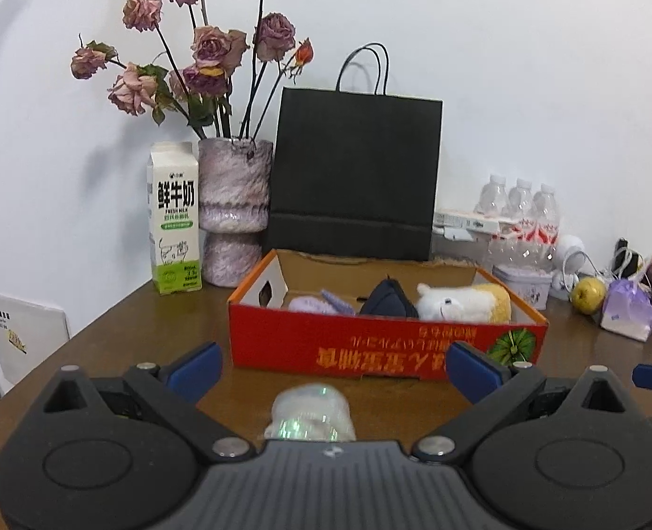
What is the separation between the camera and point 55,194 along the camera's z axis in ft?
2.12

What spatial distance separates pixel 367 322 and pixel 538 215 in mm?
519

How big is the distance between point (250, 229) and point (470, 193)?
426 millimetres

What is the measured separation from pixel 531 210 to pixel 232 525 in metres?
0.74

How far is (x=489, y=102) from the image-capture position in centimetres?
59.4

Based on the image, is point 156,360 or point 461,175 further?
point 461,175

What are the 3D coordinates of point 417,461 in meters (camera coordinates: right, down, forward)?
(0.017, 0.036, 0.056)

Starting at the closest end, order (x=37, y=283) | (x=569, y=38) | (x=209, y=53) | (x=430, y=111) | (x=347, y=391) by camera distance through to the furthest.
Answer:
(x=347, y=391)
(x=209, y=53)
(x=430, y=111)
(x=569, y=38)
(x=37, y=283)

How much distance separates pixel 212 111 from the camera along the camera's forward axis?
19.54 inches

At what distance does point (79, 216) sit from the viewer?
66.2cm

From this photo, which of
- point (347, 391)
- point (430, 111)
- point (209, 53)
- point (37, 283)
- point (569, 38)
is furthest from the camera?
point (37, 283)

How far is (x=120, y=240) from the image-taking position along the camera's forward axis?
0.67m

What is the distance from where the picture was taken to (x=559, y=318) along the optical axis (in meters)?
0.51

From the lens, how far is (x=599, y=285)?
0.50 metres

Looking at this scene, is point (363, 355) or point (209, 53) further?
point (209, 53)

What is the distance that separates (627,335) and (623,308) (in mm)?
48

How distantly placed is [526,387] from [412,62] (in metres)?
0.66

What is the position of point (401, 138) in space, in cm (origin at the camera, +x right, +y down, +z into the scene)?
(11.6, -19.4, 50.7)

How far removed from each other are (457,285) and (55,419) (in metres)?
0.56

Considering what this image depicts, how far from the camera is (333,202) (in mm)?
539

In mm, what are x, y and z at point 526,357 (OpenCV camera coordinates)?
(214, 100, 325)

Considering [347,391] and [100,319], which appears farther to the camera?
[100,319]

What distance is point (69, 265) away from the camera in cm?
69.1
